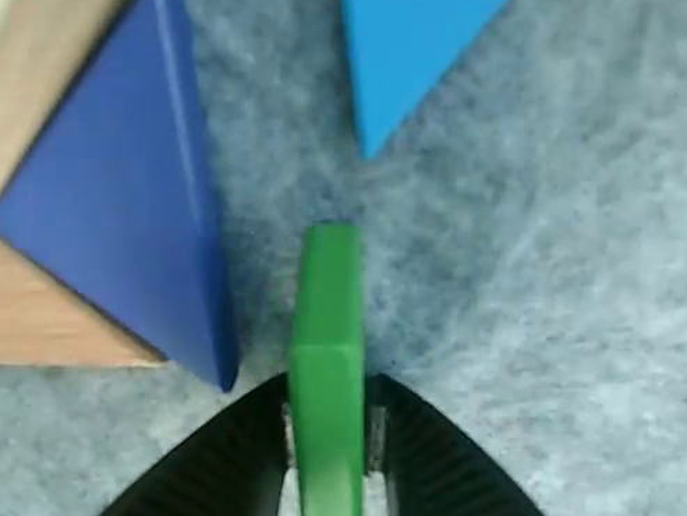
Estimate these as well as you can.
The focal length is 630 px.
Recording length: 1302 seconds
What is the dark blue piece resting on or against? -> It is resting on or against a light wooden object at the left.
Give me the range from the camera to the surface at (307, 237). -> Estimated at 9.9 cm.
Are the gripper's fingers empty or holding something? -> Holding something
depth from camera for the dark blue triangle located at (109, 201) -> About 9.6 cm.
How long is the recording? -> 1302 seconds
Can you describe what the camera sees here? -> A black gripper is holding a green block over a mottled grey surface. A dark blue triangular piece rests against something made of light wood on the left, and part of a lighter blue pointed piece shows at the top.
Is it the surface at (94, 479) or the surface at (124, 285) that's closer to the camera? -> That would be the surface at (124, 285).
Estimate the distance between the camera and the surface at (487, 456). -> Approximately 9.7 cm.
